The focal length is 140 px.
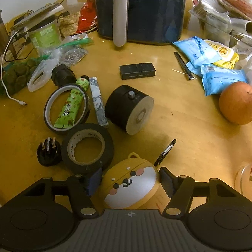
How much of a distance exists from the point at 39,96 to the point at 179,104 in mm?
280

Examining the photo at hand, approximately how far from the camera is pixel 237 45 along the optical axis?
265 millimetres

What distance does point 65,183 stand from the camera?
0.280ft

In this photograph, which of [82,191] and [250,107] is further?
[250,107]

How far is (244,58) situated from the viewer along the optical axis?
0.925 feet

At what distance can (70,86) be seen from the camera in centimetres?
23.4

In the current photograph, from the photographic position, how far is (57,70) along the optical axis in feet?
0.815

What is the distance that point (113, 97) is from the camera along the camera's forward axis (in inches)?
7.10

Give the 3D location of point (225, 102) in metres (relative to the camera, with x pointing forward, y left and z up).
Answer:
(0.205, -0.168, 0.042)

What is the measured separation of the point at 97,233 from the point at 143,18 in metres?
0.396

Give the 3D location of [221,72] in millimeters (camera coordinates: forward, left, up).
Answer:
(241, -196, 116)

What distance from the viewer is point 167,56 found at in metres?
0.329

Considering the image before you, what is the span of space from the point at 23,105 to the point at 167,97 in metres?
0.294

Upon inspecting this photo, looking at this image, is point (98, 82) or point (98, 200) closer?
point (98, 200)

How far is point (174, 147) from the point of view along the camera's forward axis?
19.9 cm

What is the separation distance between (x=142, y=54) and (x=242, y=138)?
0.292m

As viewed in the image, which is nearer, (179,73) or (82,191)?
(82,191)
